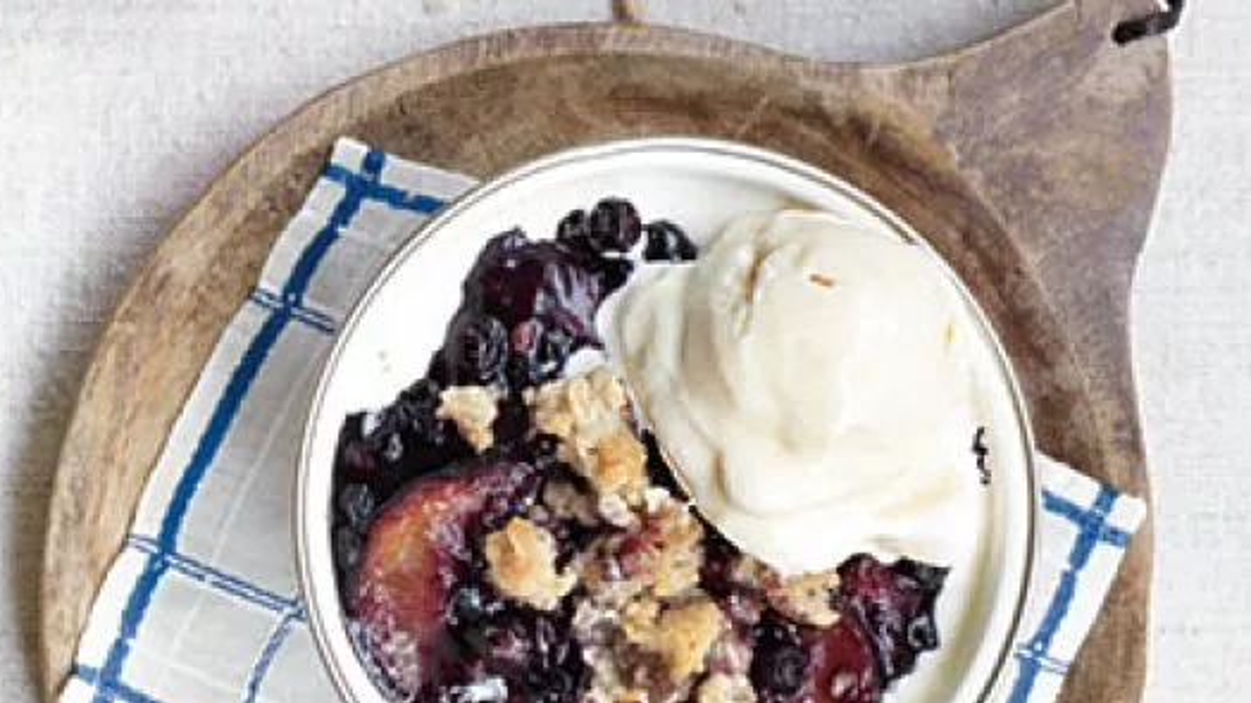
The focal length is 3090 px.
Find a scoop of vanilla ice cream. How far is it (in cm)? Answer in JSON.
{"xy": [808, 392], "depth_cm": 51.4}
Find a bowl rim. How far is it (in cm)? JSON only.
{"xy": [327, 580], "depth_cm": 53.6}
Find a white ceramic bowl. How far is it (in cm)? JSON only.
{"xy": [704, 210], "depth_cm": 54.1}
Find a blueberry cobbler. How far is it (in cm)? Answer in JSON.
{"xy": [618, 556], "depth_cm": 52.8}
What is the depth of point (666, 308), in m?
0.526
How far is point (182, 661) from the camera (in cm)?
58.1
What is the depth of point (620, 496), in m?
0.526
